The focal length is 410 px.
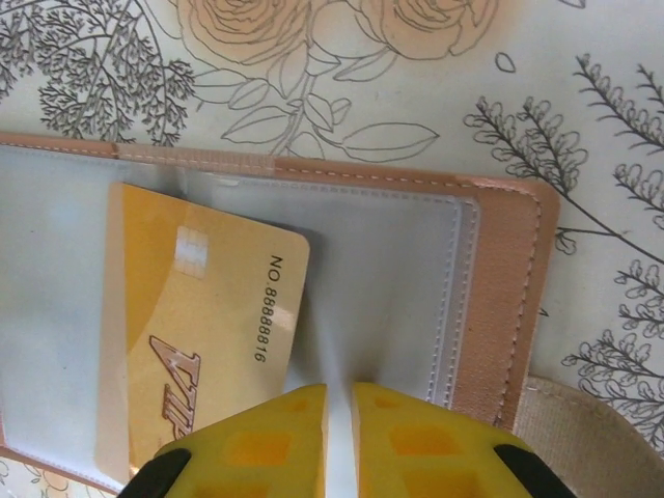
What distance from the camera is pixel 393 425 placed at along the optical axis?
0.070 metres

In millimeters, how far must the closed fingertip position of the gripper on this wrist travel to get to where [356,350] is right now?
13

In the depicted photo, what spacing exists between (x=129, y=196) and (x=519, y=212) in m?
0.094

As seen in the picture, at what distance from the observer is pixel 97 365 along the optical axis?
11.7cm

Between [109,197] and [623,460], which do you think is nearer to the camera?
[623,460]

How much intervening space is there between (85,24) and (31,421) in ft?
0.396

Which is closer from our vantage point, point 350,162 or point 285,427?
point 285,427

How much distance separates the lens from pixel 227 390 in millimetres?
105

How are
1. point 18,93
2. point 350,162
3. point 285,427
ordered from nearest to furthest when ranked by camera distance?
1. point 285,427
2. point 350,162
3. point 18,93

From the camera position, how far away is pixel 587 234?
0.265 ft

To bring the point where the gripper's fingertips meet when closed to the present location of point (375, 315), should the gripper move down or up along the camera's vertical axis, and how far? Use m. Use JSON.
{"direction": "up", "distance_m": 0.020}

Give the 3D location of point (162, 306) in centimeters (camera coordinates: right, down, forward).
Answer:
(-4.6, 1.5, 10.7)

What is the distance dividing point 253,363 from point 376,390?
0.111ft

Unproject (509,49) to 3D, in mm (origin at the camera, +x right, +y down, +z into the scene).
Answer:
(34, -39, 79)

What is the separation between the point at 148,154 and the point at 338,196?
52mm

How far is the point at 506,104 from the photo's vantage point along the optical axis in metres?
0.080

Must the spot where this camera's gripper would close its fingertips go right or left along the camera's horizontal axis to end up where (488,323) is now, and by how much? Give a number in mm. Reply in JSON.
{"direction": "right", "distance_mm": 32}

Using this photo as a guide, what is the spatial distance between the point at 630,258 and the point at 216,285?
0.299 feet

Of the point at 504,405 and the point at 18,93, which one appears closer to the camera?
the point at 504,405

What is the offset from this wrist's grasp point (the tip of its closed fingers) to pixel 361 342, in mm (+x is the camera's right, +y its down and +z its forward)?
(5, -13, 3)

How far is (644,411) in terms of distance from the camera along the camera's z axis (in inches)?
3.29

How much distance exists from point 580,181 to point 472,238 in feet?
0.076

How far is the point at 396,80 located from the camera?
0.085 m

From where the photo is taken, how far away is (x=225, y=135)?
0.098 m

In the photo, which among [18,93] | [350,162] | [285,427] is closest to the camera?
[285,427]

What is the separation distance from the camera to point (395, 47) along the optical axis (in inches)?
3.31

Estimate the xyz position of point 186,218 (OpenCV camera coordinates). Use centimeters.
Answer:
(-3.7, -0.8, 10.1)
